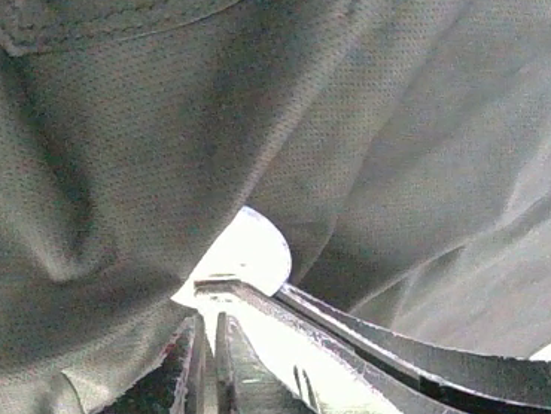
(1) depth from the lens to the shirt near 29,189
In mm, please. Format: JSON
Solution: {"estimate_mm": 124}
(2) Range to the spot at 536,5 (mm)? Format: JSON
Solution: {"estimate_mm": 196}
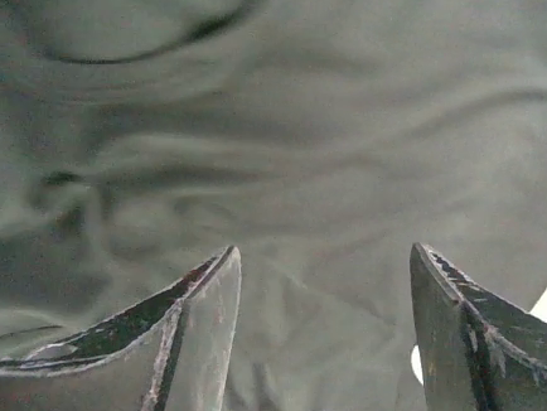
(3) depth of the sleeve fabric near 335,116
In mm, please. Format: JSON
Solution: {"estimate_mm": 238}
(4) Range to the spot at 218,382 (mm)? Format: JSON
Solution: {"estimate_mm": 124}
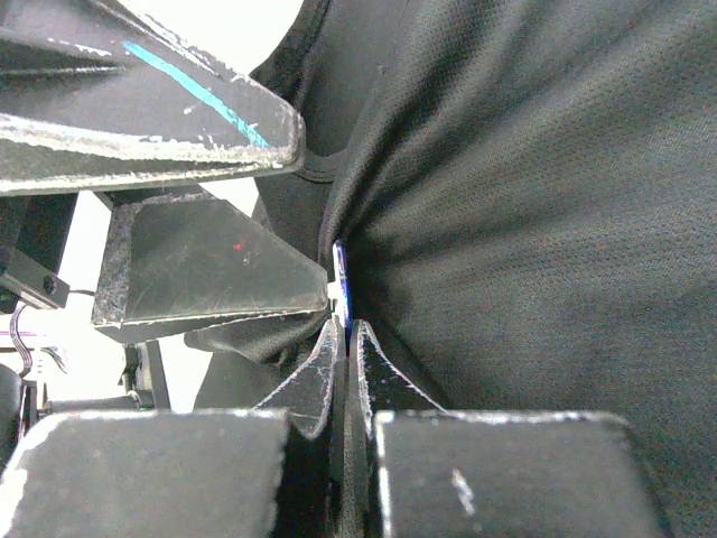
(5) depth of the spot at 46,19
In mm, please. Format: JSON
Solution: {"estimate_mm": 88}
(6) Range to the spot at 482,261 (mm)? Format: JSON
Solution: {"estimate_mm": 132}
